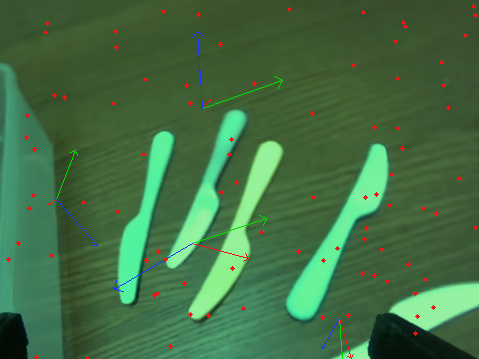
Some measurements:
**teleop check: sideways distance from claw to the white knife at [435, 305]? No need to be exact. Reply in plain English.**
Something like 17 centimeters right.

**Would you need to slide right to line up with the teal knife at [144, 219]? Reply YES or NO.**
NO

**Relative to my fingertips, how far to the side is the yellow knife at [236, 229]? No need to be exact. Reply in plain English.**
Probably 4 centimeters right.

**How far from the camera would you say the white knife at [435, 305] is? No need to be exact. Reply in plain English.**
Depth: 25 centimeters.

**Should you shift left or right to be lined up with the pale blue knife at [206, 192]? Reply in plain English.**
Easy: right.

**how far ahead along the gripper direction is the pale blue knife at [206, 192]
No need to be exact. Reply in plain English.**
Roughly 23 centimeters.

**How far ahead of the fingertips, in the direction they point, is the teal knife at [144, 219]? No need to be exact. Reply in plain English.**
22 centimeters in the pointing direction.

